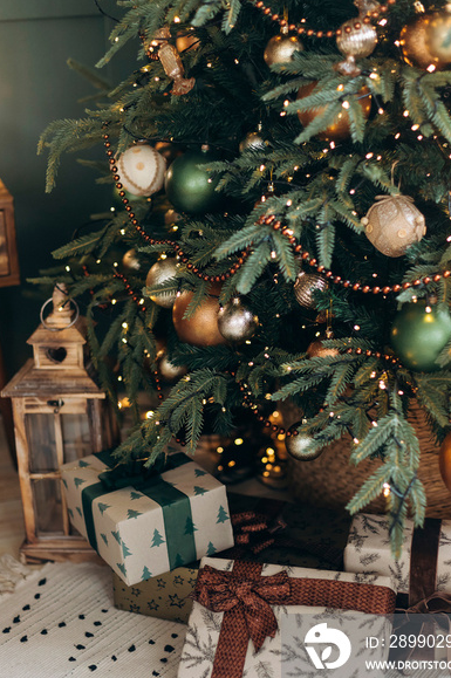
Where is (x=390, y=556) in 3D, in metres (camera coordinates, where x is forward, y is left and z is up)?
(1.11, -0.25, -0.33)

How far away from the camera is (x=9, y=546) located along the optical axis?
4.75 ft

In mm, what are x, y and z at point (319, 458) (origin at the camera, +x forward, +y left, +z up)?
(1419, -183, -233)

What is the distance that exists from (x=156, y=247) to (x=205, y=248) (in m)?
0.09

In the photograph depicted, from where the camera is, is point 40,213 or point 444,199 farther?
point 40,213

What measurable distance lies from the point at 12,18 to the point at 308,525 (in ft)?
4.29

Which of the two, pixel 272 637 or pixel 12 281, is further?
pixel 12 281

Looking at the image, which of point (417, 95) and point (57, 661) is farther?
point (57, 661)

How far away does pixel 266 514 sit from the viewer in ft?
4.30

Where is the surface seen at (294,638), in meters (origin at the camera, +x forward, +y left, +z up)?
(1.03, -0.10, -0.43)

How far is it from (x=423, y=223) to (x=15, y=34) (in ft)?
3.89

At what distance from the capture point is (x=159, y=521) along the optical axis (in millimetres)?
1152

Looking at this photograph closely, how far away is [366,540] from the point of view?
1.13 metres

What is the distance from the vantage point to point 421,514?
0.89 meters

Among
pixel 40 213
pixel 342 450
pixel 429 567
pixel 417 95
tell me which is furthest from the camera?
pixel 40 213

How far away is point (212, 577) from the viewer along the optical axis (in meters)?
1.10

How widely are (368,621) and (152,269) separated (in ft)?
2.21

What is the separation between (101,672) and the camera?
1139 millimetres

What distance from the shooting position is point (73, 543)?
1380mm

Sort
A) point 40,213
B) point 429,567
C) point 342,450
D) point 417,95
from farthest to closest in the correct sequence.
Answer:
1. point 40,213
2. point 342,450
3. point 429,567
4. point 417,95

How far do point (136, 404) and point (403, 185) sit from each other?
0.64 metres

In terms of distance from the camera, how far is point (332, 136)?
1007 millimetres

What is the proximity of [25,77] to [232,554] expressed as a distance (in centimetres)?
122
